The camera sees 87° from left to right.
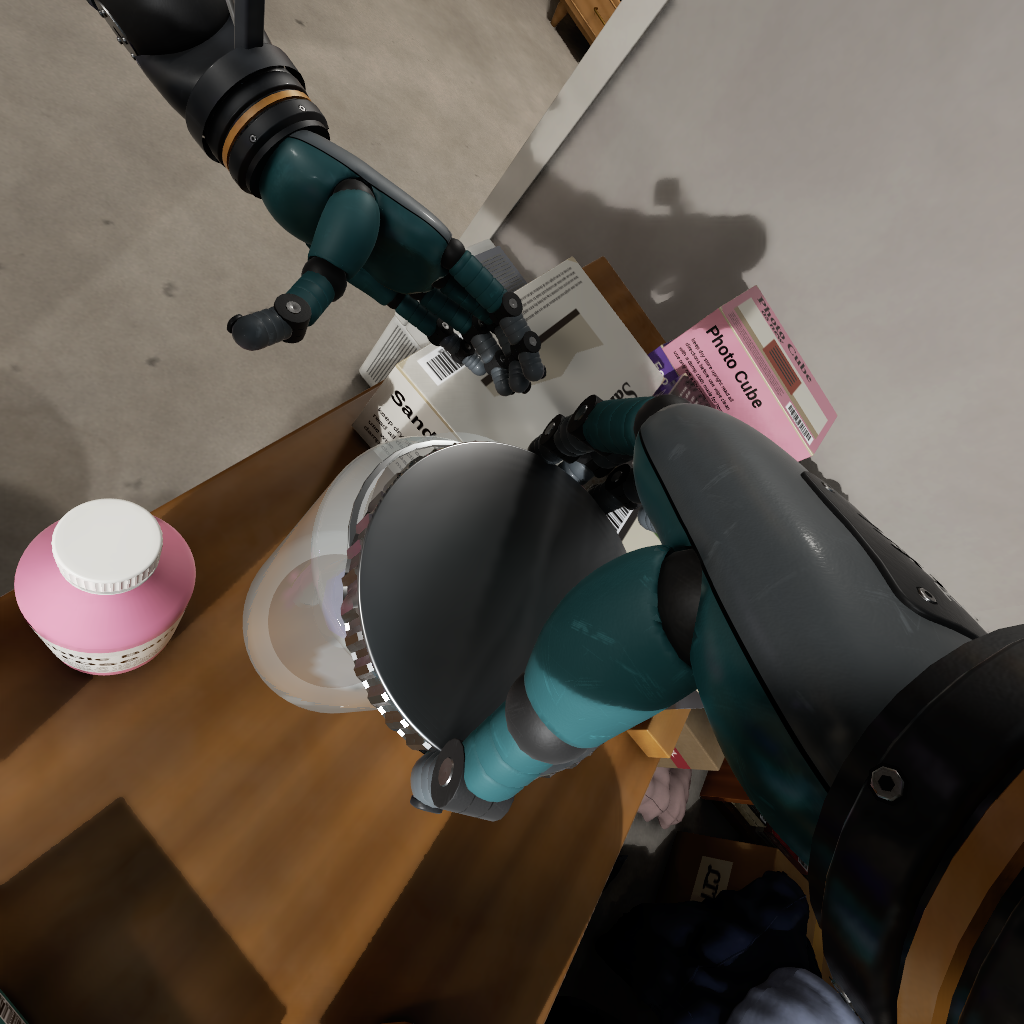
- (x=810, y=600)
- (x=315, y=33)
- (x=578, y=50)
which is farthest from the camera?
(x=578, y=50)

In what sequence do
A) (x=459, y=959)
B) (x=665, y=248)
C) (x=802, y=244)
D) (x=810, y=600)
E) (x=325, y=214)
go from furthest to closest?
(x=665, y=248) → (x=802, y=244) → (x=459, y=959) → (x=325, y=214) → (x=810, y=600)

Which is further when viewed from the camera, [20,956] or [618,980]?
[618,980]

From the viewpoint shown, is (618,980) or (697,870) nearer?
(618,980)

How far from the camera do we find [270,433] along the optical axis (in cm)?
119.3

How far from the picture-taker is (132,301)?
111.7 centimetres

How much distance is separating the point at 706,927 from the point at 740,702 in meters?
1.390

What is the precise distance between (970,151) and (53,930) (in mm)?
1285

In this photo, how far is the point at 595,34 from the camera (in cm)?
257.5

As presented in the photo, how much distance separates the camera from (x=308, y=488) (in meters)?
0.436

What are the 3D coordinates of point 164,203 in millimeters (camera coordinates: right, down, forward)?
(-801, -711, 1226)

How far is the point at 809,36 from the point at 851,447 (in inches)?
27.71

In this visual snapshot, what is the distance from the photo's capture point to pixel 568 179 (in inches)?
43.89

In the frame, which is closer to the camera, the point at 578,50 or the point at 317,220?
the point at 317,220

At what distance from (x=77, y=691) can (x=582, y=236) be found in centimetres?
118.2

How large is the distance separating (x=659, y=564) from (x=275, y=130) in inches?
11.73

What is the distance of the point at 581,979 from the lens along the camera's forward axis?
1195mm

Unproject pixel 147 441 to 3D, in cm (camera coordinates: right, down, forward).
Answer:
(-71.9, -13.9, 104.8)

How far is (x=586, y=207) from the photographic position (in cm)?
112.6

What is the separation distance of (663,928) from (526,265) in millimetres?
1534

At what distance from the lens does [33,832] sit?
28.8 centimetres

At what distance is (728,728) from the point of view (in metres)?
0.079

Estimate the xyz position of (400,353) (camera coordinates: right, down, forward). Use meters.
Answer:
(-0.259, -0.369, 1.236)
